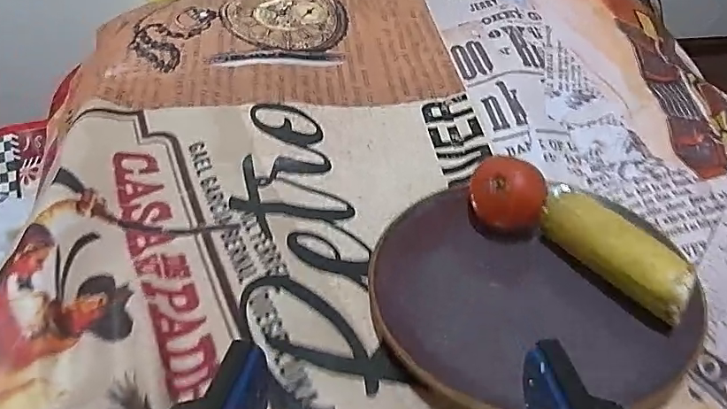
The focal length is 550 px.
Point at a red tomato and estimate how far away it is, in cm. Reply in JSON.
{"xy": [508, 187], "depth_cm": 32.7}
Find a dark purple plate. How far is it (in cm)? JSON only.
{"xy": [463, 303], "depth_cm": 30.4}
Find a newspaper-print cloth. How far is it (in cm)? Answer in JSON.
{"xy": [237, 142], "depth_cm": 41.4}
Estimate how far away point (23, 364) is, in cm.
23.1
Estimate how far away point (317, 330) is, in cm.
29.2
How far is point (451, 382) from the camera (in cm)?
24.5
